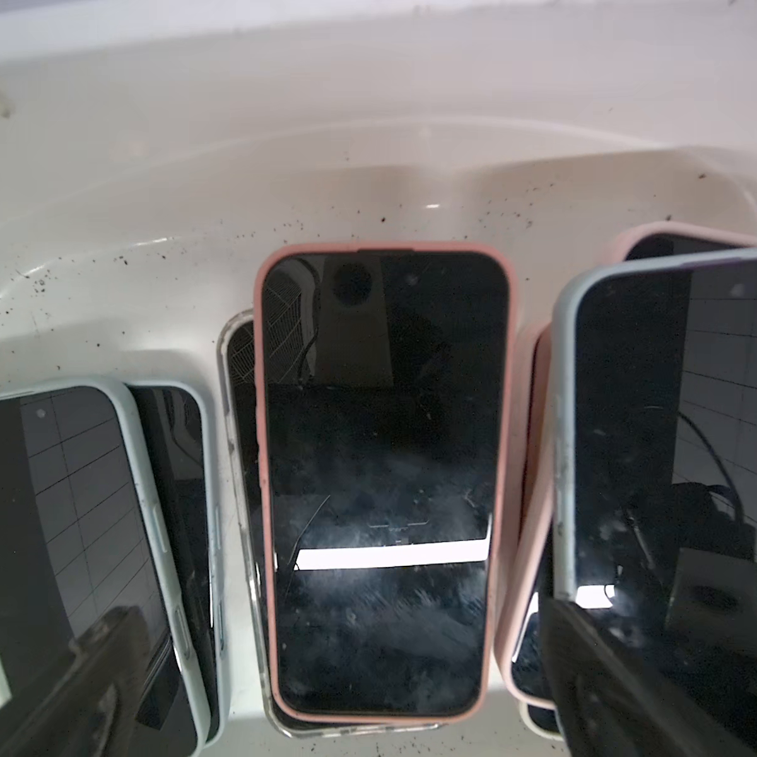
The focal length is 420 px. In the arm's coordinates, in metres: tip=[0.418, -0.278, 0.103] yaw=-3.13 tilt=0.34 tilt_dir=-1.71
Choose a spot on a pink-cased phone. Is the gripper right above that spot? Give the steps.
Pink-cased phone: at (383, 478)
Spot straight below the gripper: (320, 531)
Error right in the image ≈ 0.019 m
Error up in the image ≈ 0.016 m
Image right, in the arm's axes = (cos(yaw), sin(yaw)) = (cos(-3.13), sin(-3.13)) = (-1.000, -0.012)
Image up, in the arm's axes = (-sin(yaw), cos(yaw)) = (0.012, -1.000)
Move = error right * image right + error up * image up = 0.019 * (-1.000, -0.012) + 0.016 * (0.012, -1.000) = (-0.019, -0.016) m
New position = tip + move = (0.418, -0.278) + (-0.019, -0.016) = (0.399, -0.294) m
Distance to move = sqrt((-0.019)^2 + (-0.016)^2) = 0.025 m
Lined up (within 0.02 m)? 0.025 >= 0.02, so no
